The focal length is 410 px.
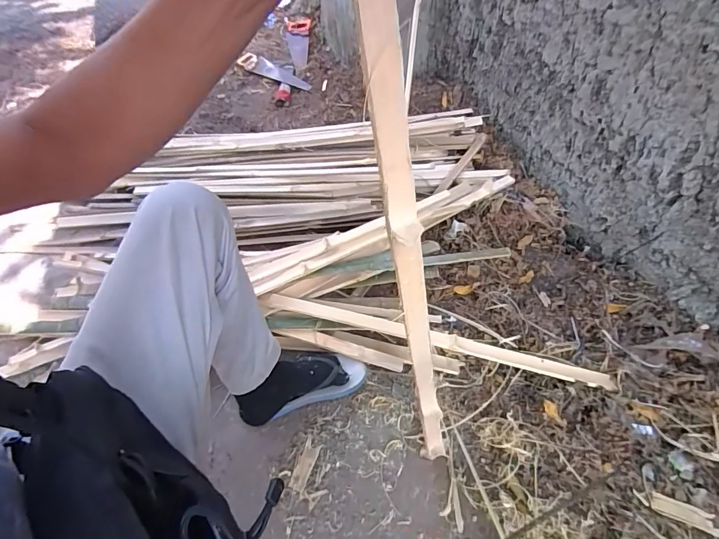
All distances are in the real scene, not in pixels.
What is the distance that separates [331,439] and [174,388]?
0.43 meters

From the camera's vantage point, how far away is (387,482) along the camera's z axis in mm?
739

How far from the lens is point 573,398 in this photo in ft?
2.54

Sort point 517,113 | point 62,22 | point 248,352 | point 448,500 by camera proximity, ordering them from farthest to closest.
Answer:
point 62,22 > point 517,113 > point 448,500 > point 248,352

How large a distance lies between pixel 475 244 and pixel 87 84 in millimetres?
873

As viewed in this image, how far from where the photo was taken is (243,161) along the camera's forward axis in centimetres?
123.3

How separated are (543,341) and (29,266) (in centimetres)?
126.6

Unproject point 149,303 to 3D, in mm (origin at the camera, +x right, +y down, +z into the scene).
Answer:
(-239, 39, 463)

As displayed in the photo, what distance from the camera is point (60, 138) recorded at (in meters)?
0.32

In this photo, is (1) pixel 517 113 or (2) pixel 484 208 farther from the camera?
(1) pixel 517 113

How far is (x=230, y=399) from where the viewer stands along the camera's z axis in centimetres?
82.0

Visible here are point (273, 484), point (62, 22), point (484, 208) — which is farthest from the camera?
point (62, 22)

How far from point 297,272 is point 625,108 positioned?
2.566ft

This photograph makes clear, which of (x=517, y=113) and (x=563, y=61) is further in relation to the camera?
(x=517, y=113)

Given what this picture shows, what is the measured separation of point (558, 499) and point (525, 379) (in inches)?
8.40

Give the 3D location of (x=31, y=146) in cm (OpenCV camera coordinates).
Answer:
(-25.8, -9.7, 32.1)

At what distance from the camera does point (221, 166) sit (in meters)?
1.22

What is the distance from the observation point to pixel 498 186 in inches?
42.67

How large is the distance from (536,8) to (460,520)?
3.818 ft

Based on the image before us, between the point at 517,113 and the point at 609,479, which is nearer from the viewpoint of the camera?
the point at 609,479

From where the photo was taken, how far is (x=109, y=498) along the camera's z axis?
0.28m

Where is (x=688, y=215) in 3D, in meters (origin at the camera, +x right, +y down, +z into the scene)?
(0.637, -0.105, 0.788)

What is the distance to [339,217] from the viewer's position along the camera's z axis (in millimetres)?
1109
